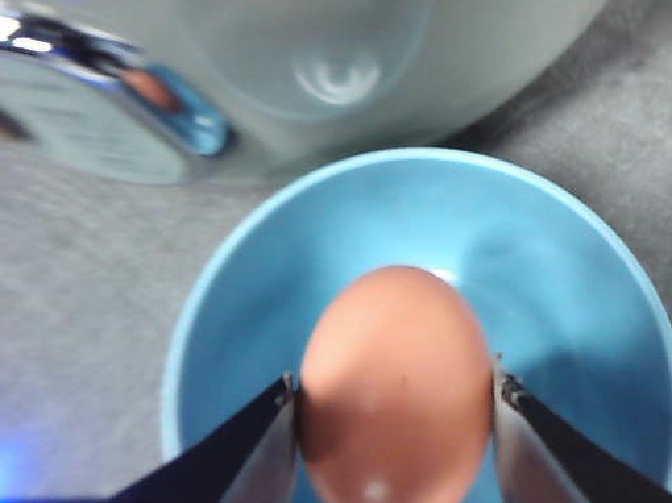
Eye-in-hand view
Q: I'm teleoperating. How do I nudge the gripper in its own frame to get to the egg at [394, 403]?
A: Left: 0.1 cm / up: 1.0 cm / back: 1.0 cm
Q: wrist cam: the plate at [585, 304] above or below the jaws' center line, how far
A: Up: 0.8 cm
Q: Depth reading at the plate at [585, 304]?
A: 15.7 cm
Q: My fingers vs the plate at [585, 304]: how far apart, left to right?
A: Right: 4.9 cm
